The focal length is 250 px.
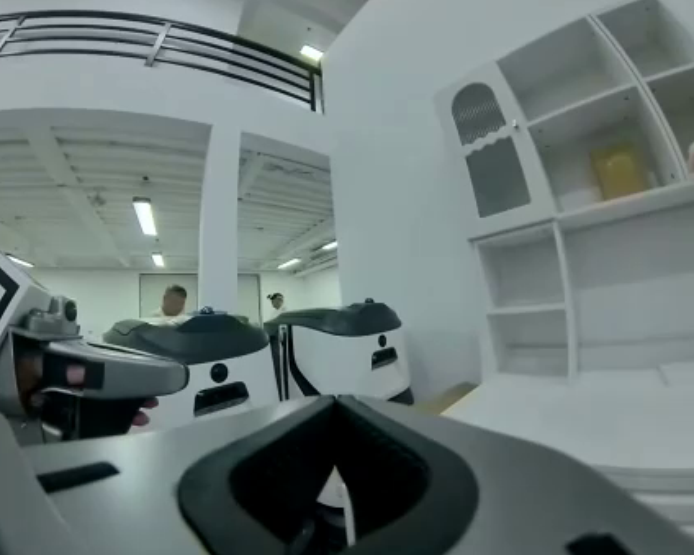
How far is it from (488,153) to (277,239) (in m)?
4.134

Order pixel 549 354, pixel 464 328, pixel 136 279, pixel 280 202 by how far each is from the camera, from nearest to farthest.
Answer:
pixel 549 354
pixel 464 328
pixel 280 202
pixel 136 279

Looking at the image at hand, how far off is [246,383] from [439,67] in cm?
172.8

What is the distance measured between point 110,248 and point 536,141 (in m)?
5.491

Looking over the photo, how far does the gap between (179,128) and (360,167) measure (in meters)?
1.274

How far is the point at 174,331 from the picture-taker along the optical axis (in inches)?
21.74

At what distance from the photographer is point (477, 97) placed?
73.3 centimetres

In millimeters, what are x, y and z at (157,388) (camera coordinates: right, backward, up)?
(-123, -128, -73)

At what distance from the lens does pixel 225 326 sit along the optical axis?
0.661 metres

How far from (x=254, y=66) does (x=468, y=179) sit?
7.673ft

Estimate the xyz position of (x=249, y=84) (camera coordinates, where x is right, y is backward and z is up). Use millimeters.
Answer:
(-838, -1761, 1716)

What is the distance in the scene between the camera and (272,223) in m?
3.669

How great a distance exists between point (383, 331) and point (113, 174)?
9.362 feet

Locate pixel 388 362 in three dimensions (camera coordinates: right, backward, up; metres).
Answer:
(0.179, -1.012, -0.360)

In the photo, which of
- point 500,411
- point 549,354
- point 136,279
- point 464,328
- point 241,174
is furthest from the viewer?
point 136,279

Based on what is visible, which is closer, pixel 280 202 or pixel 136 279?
pixel 280 202

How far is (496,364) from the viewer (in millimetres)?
787

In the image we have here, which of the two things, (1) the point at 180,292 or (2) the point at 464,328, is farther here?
(1) the point at 180,292

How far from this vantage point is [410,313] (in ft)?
4.334

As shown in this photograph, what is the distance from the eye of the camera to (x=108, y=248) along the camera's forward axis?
10.774 ft

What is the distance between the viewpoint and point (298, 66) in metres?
2.079

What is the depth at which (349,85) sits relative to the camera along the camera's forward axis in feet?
5.669

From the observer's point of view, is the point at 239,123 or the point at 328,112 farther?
the point at 328,112
